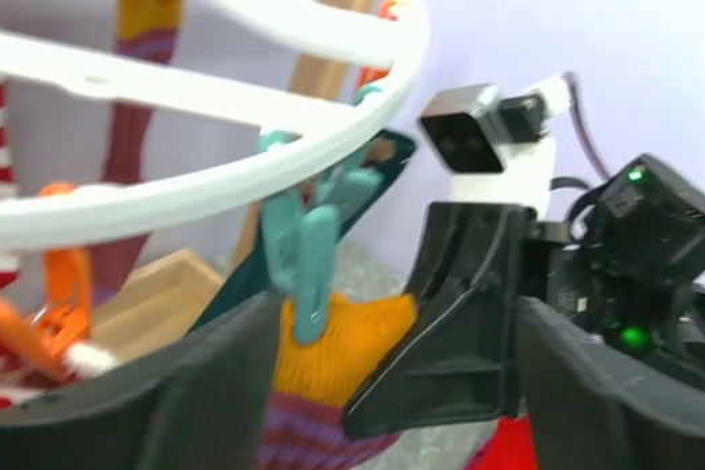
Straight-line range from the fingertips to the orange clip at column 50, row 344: 11 cm.
